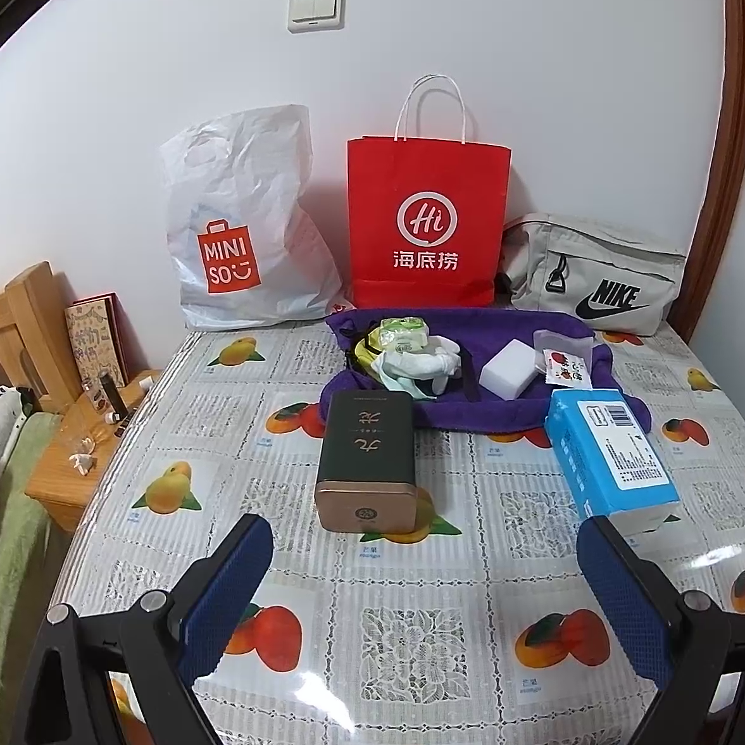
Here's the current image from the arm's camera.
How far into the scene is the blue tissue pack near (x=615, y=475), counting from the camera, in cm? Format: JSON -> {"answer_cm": 31.7}
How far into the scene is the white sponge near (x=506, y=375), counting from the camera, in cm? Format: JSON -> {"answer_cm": 45.2}
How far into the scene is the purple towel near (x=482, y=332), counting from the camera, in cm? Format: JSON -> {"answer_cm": 56.5}
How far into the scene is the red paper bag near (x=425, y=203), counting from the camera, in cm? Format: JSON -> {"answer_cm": 49.5}
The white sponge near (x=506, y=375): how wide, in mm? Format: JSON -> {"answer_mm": 54}
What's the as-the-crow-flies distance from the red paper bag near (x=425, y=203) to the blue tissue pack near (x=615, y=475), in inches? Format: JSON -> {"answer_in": 16.9}
